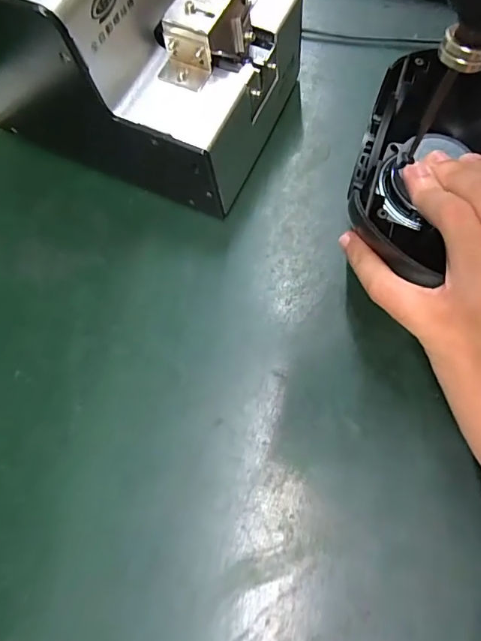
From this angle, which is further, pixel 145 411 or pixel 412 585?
pixel 145 411

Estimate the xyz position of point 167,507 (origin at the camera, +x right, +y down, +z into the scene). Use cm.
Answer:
(-3.3, 8.1, 25.9)

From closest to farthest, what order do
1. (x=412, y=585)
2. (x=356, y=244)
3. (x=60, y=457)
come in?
(x=356, y=244)
(x=412, y=585)
(x=60, y=457)

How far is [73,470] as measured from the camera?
266mm

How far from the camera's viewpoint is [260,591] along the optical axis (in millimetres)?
247

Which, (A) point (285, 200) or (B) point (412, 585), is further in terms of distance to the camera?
(A) point (285, 200)

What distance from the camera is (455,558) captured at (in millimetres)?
241

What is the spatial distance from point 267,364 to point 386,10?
0.282 m

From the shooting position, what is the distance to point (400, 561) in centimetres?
24.3

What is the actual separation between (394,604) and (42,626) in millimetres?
153

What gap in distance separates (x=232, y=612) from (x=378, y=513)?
75 mm

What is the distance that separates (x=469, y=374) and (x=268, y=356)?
108 mm

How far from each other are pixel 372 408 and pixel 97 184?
21.2cm

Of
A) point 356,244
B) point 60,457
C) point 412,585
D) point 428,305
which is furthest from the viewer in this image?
point 60,457

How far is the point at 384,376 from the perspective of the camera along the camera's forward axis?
10.12 inches

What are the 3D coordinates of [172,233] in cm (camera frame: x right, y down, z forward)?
(-4.1, -5.7, 28.8)

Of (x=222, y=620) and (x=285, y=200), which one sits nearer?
(x=222, y=620)

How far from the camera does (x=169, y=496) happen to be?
0.851 feet

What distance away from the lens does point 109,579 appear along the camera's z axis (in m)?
0.257

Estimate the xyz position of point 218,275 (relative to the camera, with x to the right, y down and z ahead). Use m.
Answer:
(-0.012, -0.031, 0.280)

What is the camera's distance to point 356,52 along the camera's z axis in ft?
1.006

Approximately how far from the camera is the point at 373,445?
9.82 inches

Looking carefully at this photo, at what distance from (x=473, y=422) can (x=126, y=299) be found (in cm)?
18.8
